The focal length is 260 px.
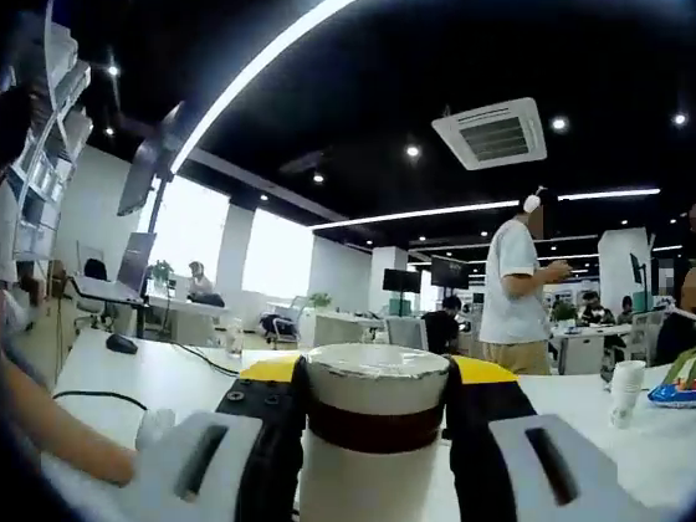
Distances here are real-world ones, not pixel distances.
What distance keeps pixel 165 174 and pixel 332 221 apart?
14.538 feet

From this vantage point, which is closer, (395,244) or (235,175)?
(235,175)

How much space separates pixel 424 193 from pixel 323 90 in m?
2.361

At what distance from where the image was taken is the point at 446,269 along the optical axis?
3.017m

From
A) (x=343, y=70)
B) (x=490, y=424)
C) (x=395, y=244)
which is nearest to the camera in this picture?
(x=490, y=424)

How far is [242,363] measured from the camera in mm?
735

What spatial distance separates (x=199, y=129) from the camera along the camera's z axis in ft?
8.180

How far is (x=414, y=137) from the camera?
273.4 cm

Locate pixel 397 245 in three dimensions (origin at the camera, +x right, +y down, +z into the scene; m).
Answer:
(1.123, -0.354, 5.927)

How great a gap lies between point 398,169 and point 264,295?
328.2 centimetres

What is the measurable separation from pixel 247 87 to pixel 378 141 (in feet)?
5.511

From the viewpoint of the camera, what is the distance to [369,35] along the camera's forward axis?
1523 mm

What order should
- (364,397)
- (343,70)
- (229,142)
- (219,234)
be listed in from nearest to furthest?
1. (364,397)
2. (343,70)
3. (229,142)
4. (219,234)

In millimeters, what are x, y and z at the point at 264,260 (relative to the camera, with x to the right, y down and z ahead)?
(-1613, 3, 4866)

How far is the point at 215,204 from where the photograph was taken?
4.278 meters

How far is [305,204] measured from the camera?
188.33 inches

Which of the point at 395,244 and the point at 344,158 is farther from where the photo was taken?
the point at 395,244

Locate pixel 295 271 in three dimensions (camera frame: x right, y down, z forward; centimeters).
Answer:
(-108.3, 22.2, 530.9)

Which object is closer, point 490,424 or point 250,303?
point 490,424

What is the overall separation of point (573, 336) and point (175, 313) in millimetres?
3957

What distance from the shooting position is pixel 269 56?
1.567 m

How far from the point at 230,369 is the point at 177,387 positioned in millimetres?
215

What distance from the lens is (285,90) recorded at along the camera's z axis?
7.435 feet
